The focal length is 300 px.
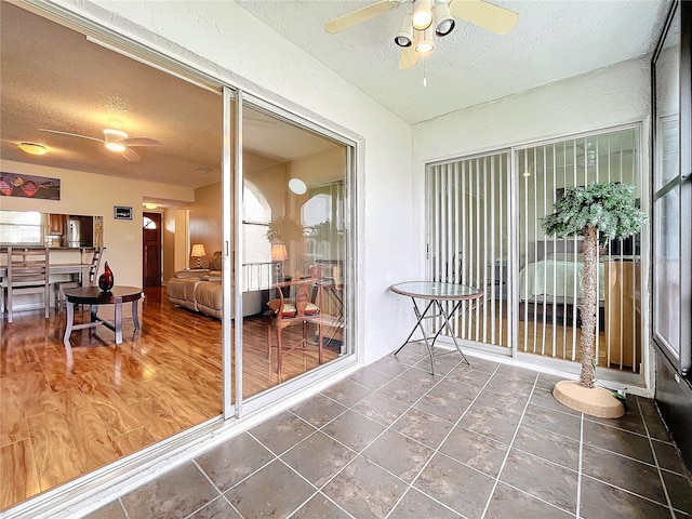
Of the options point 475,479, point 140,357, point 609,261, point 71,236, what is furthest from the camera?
point 71,236

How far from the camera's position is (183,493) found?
1353 millimetres

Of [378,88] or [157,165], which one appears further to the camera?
[157,165]

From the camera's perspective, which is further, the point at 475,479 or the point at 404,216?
the point at 404,216

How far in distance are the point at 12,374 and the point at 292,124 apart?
322cm

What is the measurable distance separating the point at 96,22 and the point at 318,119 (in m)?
1.41

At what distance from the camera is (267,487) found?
54.9 inches

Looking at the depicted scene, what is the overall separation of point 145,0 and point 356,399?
264 cm

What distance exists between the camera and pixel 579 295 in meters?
2.66

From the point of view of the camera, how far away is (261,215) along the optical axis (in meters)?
2.12

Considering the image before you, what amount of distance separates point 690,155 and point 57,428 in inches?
154

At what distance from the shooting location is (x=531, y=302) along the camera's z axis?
289 cm

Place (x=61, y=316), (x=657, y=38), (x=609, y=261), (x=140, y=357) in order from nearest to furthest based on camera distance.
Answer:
(x=657, y=38), (x=609, y=261), (x=140, y=357), (x=61, y=316)

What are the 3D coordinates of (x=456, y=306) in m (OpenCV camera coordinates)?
(1.12, 0.48, 2.98)

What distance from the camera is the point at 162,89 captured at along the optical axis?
285cm

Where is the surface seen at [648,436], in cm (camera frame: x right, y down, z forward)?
(183, 107, 179)

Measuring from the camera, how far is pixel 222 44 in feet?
5.67

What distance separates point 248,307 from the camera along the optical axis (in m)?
2.06

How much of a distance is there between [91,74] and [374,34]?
252 centimetres

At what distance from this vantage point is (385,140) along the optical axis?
10.3 ft

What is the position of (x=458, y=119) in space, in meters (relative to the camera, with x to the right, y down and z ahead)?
(1.22, -1.51, 3.17)

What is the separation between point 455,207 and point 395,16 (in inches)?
77.7

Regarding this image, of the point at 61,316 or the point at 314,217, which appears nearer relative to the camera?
the point at 314,217
